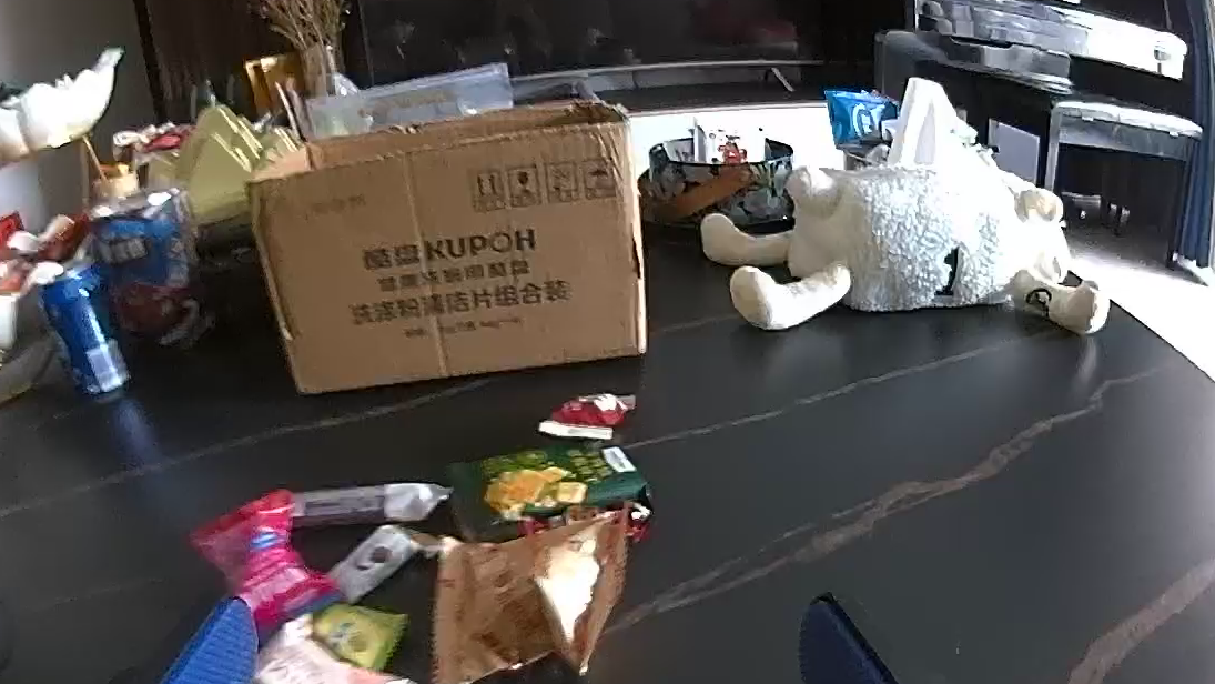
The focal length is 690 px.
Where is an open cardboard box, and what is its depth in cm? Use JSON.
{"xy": [456, 245], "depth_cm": 39.3}
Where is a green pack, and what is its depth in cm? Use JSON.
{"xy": [544, 483], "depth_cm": 31.9}
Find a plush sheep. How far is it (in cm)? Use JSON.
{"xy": [904, 240], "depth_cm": 42.5}
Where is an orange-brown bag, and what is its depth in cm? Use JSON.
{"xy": [523, 594], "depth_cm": 23.9}
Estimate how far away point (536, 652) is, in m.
0.243
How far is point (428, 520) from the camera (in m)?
0.331
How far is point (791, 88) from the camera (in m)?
1.599
